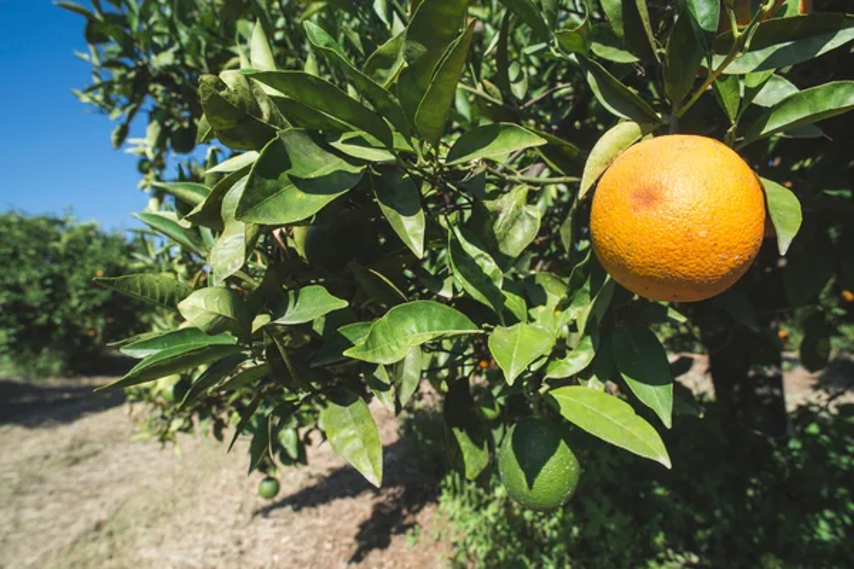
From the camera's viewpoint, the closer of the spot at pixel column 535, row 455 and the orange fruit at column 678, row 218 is the orange fruit at column 678, row 218.
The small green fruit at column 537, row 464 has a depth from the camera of 34.5 centimetres.
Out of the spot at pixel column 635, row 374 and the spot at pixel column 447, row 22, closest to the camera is the spot at pixel column 447, row 22.
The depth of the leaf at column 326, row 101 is 28.2 centimetres.
